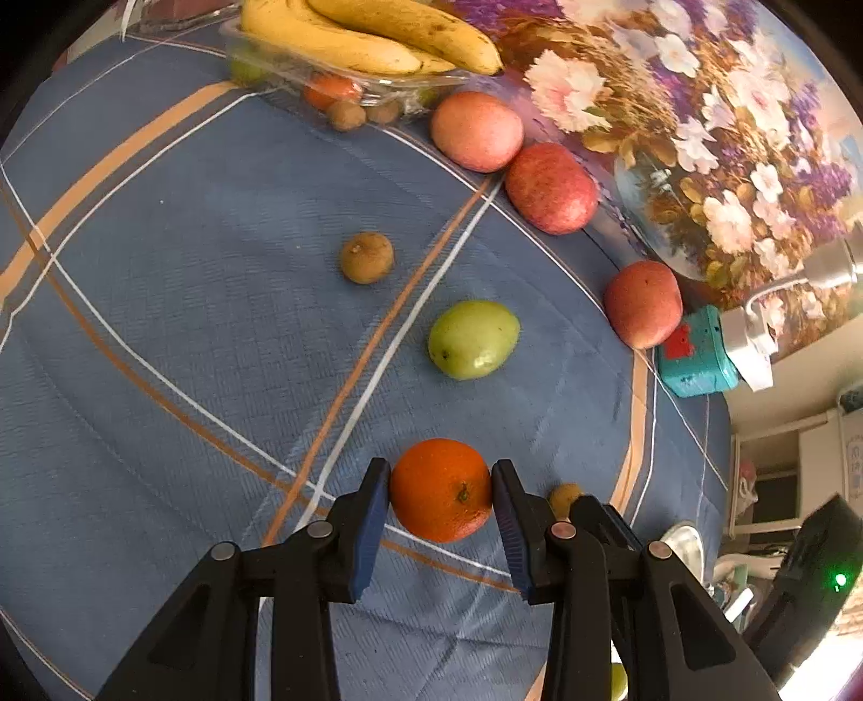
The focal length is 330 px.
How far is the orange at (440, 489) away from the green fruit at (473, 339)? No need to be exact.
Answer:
7 cm
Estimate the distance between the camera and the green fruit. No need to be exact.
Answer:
15 cm
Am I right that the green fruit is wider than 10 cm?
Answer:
No
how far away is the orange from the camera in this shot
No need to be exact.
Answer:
10 cm
